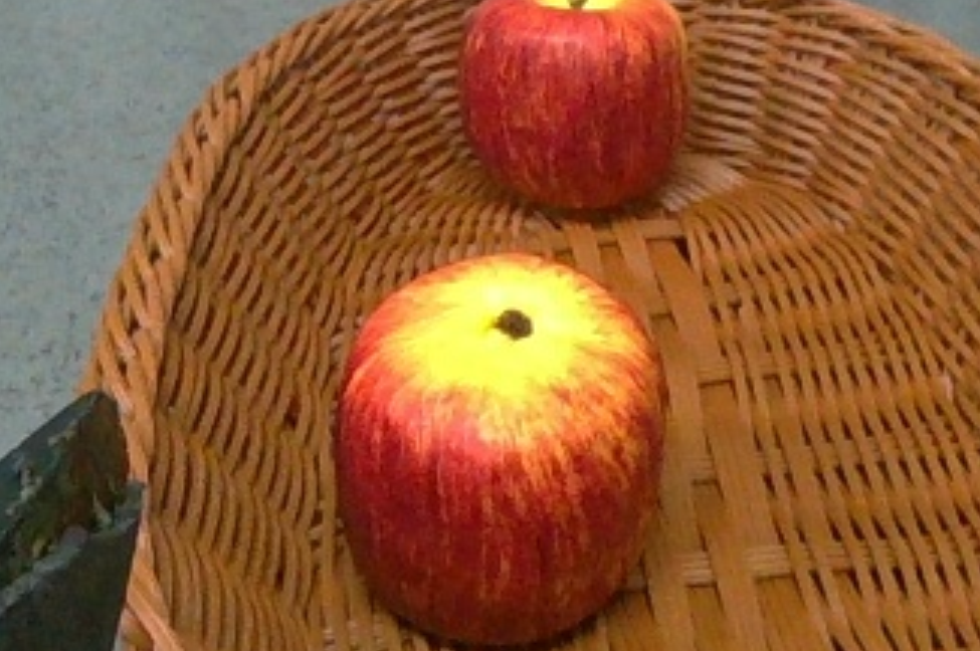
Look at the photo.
On screen, relative to the wicker basket at (878, 646), is the apple at (505, 399) up or down?
Options: up | down
=> up
Is the wicker basket at (878, 646) on the right-hand or left-hand side of the apple at (505, 399) in this picture?
Options: left | right
=> right
Is the apple at (505, 399) under 9 cm wide?
Options: Yes | No
=> Yes
